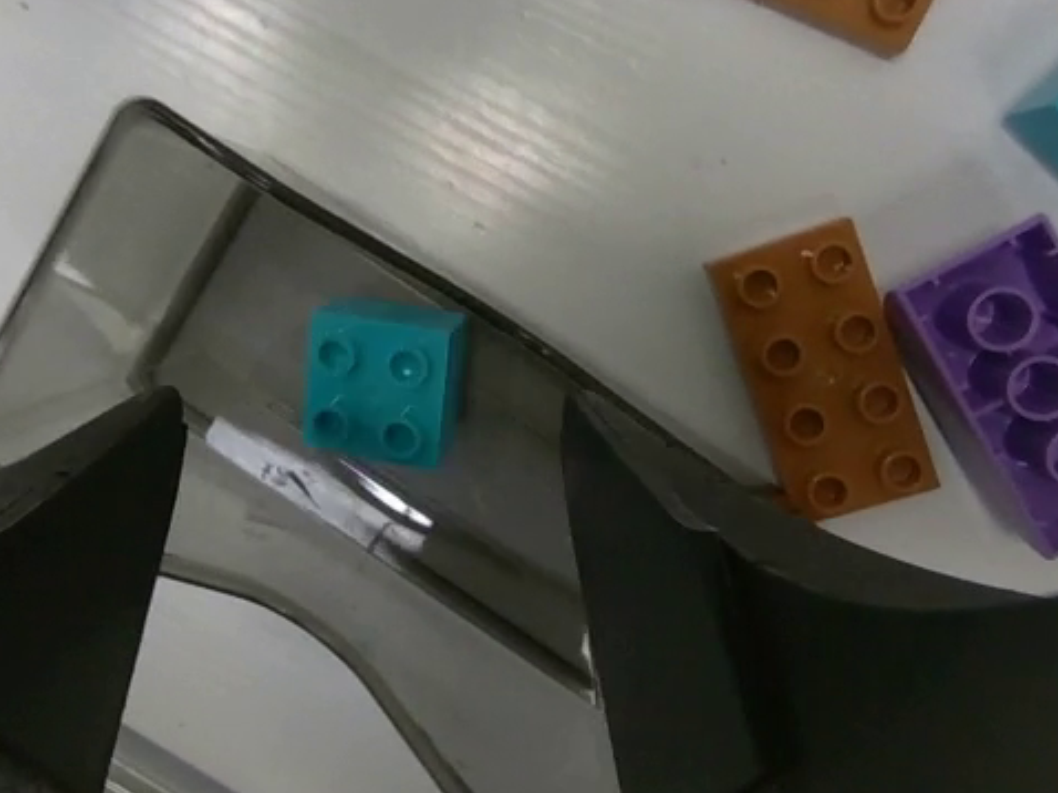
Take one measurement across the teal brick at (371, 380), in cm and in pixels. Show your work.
Actual span ≈ 3.4 cm
Opposite edges: (309, 374), (461, 389)
Span in pixels = √((461 - 309)² + (389 - 374)²) = 153 px
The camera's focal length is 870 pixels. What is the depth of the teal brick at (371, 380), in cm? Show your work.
Distance from the camera = focal length · actual span / span in pixels = 870 · 3.4 / 153 = 19.3 cm
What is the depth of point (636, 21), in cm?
19.9
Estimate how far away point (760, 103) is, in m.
0.196
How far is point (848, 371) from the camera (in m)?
0.189
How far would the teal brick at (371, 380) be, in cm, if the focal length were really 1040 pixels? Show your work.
Distance from the camera = focal length · actual span / span in pixels = 1040 · 3.4 / 153 = 23.1 cm
